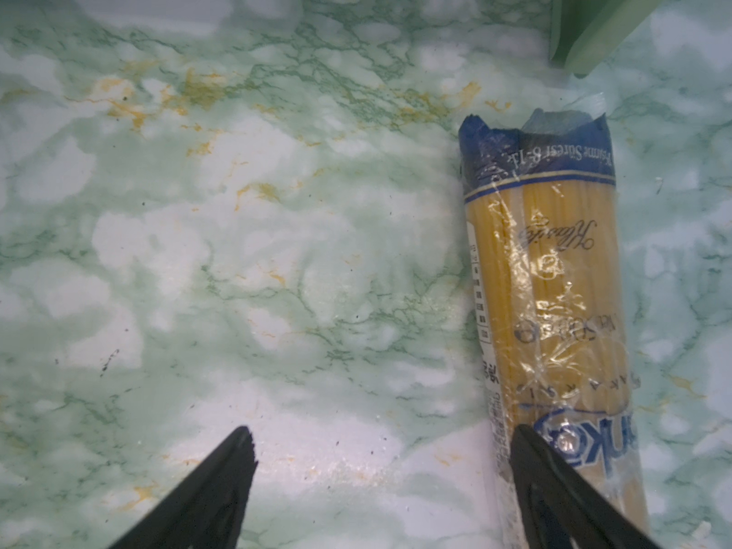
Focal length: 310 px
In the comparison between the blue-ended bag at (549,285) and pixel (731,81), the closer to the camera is the blue-ended bag at (549,285).
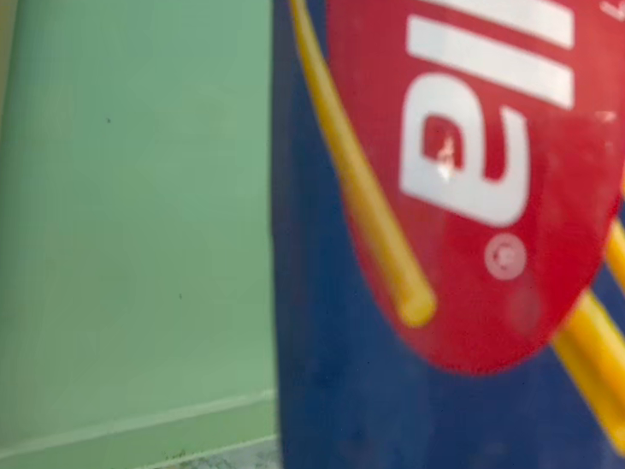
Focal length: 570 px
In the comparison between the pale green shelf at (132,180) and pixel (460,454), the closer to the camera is pixel (460,454).
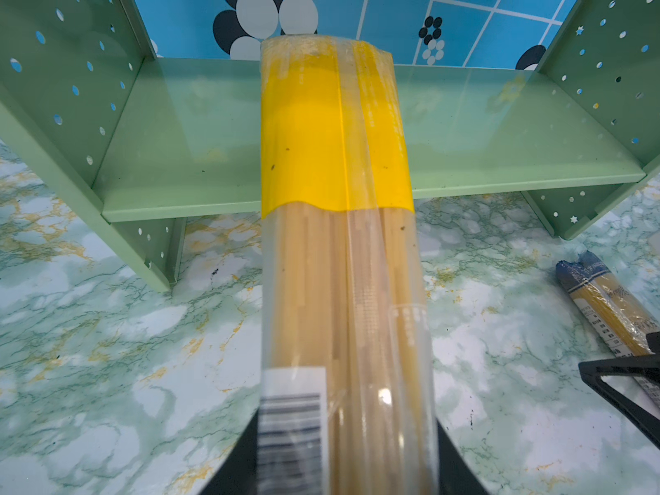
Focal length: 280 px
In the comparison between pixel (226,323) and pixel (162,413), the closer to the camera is pixel (162,413).
